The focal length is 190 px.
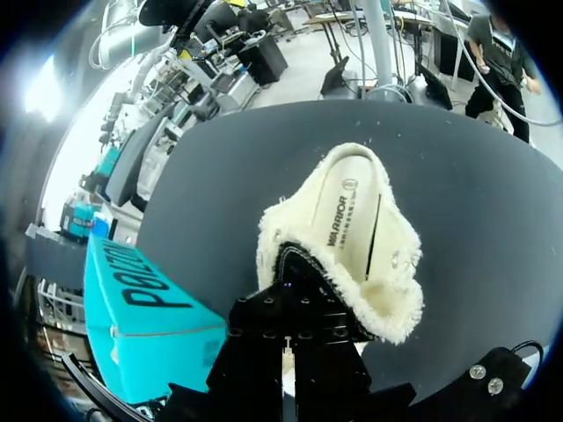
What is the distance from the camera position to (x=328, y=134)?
0.25 meters

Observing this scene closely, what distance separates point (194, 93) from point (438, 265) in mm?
2523

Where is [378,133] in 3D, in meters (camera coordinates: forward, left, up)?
(0.220, -0.129, 0.116)

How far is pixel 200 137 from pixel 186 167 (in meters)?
0.10

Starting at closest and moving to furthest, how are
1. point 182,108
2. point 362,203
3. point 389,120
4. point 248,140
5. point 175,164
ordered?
point 362,203
point 389,120
point 248,140
point 175,164
point 182,108

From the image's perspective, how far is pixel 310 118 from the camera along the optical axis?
0.28 m

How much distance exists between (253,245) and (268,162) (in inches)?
5.10

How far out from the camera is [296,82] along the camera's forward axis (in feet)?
5.13

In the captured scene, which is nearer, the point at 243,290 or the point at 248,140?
the point at 243,290

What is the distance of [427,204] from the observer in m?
0.17

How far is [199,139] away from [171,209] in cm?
19.7

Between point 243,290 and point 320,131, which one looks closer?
point 243,290

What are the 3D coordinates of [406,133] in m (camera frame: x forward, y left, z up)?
(0.202, -0.168, 0.116)

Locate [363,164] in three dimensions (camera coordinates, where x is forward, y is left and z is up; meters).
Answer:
(0.170, -0.077, 0.051)

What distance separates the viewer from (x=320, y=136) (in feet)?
0.84

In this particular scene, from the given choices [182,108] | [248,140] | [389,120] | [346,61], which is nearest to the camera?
[389,120]

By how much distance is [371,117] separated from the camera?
233 mm

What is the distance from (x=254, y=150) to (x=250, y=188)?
76 millimetres

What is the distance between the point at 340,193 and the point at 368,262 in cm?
7.1

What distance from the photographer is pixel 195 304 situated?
0.23 meters

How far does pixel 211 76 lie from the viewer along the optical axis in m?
1.65

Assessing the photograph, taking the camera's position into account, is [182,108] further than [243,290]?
Yes

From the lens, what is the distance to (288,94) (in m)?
1.52
